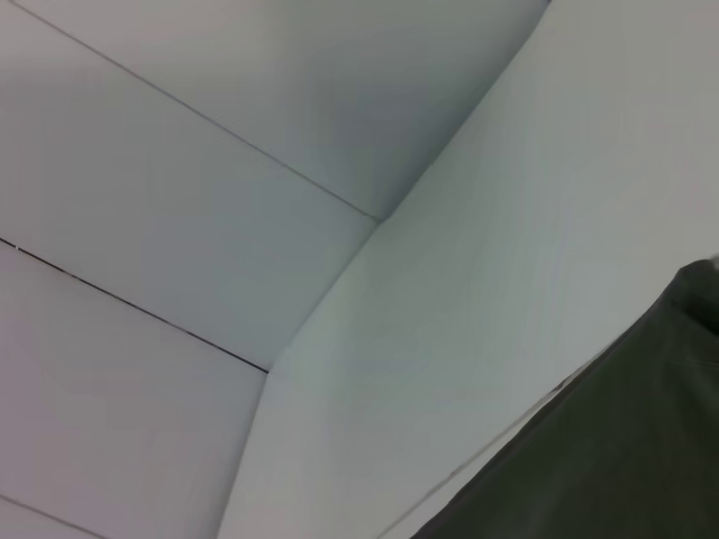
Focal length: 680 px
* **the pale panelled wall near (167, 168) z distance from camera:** 1043 millimeters
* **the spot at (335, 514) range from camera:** 664 millimeters
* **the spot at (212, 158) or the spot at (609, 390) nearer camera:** the spot at (609, 390)
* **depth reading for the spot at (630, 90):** 560 millimeters
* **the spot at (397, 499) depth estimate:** 563 millimeters
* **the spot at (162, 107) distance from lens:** 981 millimeters
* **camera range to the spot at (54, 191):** 1073 millimeters
